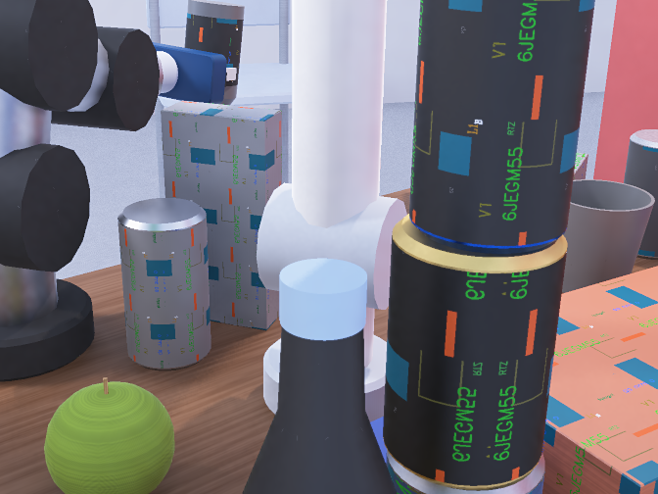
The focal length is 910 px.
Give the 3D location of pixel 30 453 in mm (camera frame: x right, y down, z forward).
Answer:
(-198, 137, 603)

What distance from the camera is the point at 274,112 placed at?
727 mm

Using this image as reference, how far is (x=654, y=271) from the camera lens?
76.8 centimetres

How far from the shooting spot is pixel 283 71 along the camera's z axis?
264.4 centimetres

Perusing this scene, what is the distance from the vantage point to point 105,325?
2.542 feet

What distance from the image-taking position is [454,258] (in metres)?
0.358

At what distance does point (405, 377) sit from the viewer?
0.389 metres

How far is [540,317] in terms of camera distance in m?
0.370

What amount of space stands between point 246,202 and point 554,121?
0.421 metres

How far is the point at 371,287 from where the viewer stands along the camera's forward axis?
58.8 centimetres

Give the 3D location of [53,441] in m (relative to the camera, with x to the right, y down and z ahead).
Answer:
(-0.160, 0.113, 0.527)

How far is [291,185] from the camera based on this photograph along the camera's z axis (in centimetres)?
63.0

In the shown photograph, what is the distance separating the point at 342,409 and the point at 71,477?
0.267 m

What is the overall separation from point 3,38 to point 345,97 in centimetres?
24.8

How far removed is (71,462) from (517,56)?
1.131 ft

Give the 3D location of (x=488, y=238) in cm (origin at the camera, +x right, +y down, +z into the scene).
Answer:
(6.2, -0.3, 35.3)
